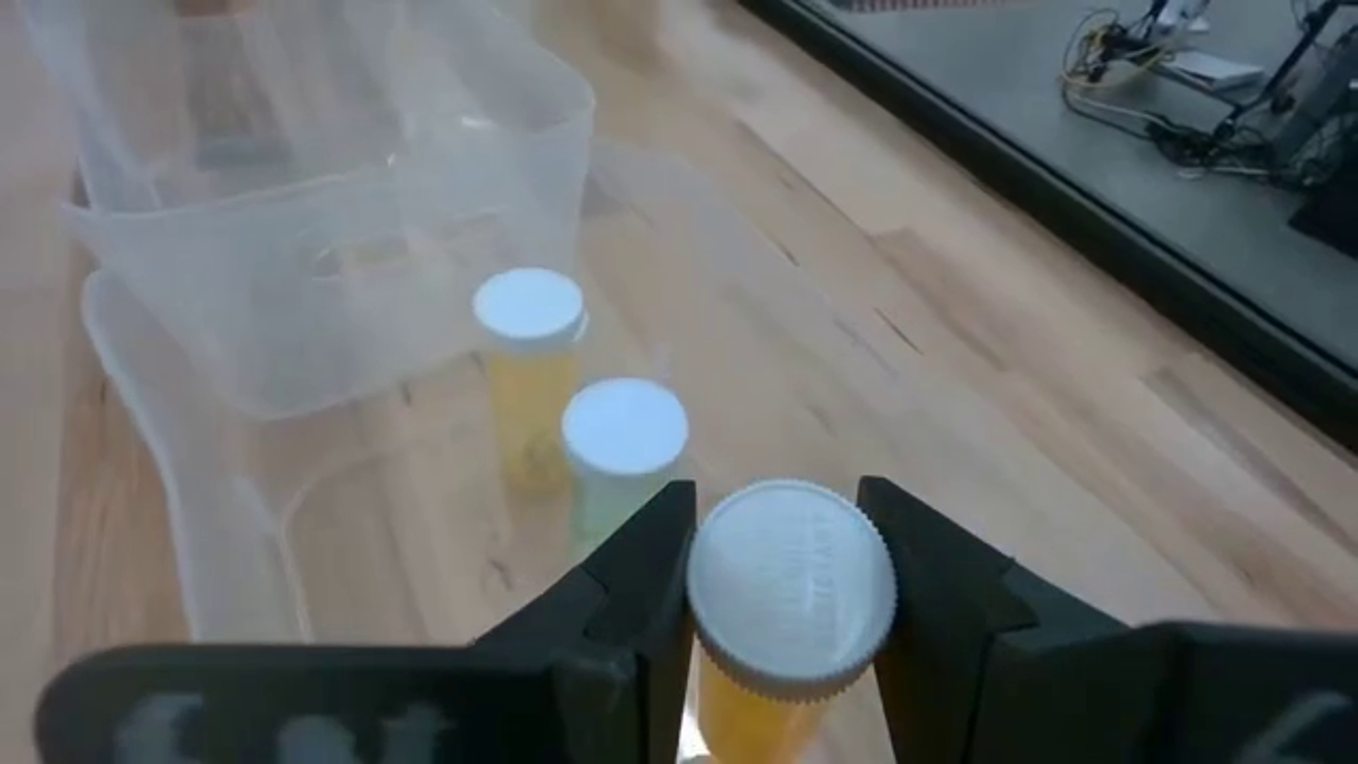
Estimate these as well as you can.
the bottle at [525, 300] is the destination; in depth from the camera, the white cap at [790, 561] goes farther
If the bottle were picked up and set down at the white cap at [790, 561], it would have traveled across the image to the right.
